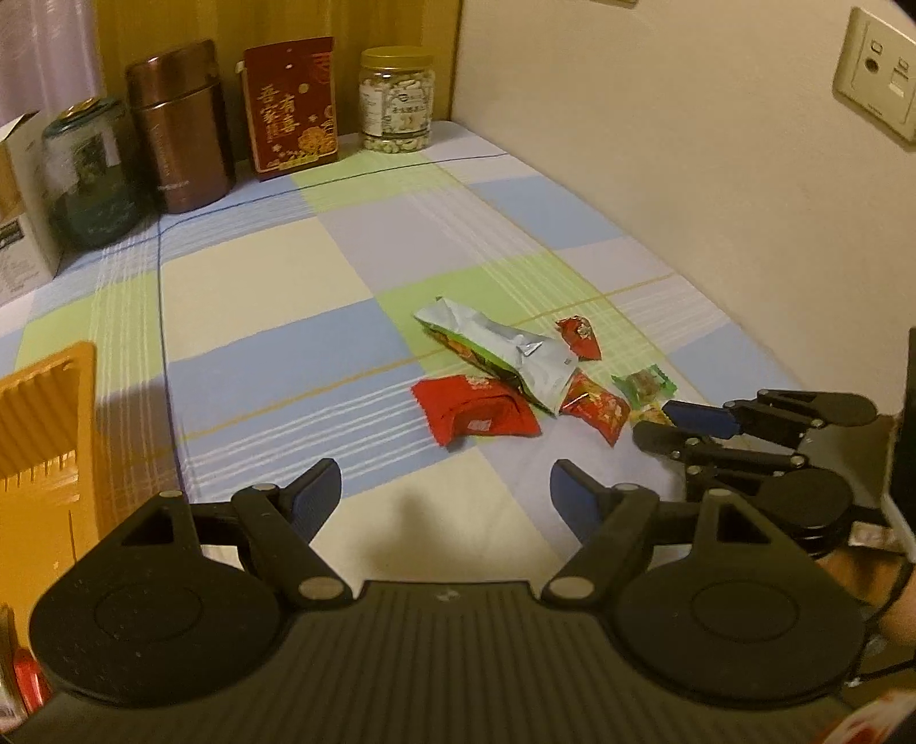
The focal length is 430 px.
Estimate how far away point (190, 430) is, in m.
0.238
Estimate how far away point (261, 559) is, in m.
0.069
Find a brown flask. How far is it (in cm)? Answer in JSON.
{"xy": [173, 88], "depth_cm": 31.0}
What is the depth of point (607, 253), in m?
0.400
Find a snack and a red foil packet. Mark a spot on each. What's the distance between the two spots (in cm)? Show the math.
Snack: pixel (536, 365), depth ~ 26.9 cm
Red foil packet: pixel (459, 404), depth ~ 23.9 cm
Difference across the image ~ 5.4 cm
Depth difference = 26.9 - 23.9 = 3.0 cm
Straight-line distance = sqrt(difference across the image**2 + depth difference**2) = sqrt(5.4**2 + 3.0**2) = 6.2 cm
